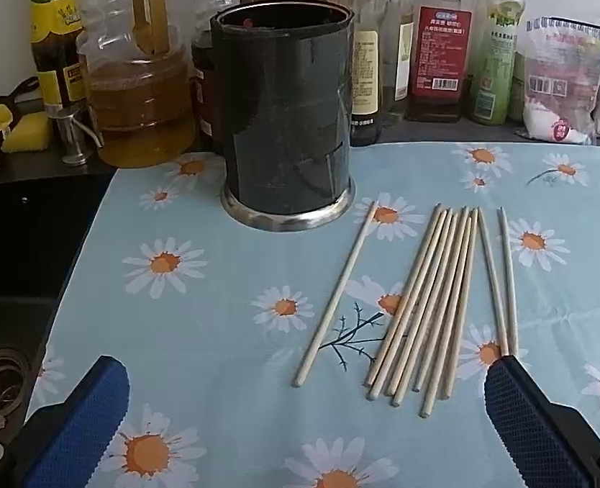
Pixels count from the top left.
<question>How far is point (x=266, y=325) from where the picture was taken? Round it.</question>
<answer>That's 29 cm.</answer>
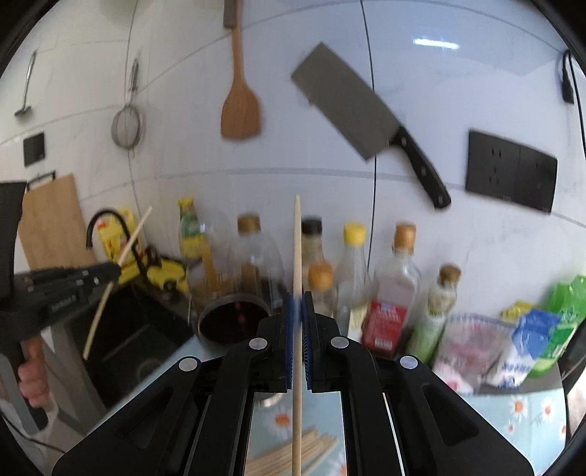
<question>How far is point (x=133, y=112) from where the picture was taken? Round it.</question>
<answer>That's 46 cm.</answer>
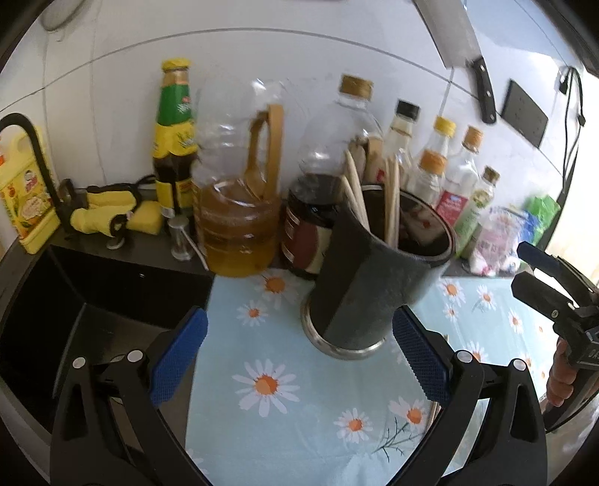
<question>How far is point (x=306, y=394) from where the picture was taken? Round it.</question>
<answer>That's 20 cm.</answer>
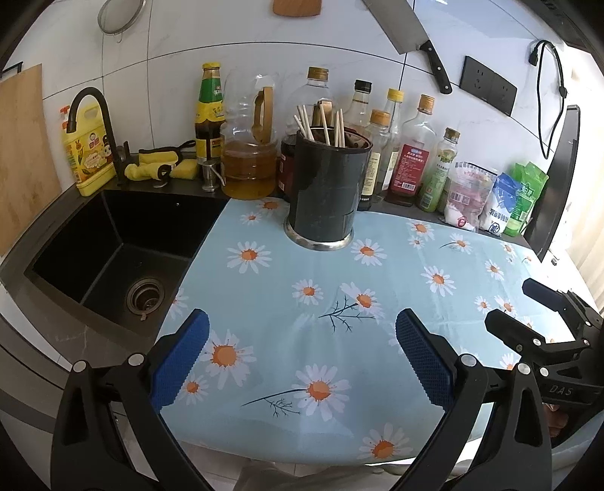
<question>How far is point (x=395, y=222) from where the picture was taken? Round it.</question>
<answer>That's 44 cm.</answer>
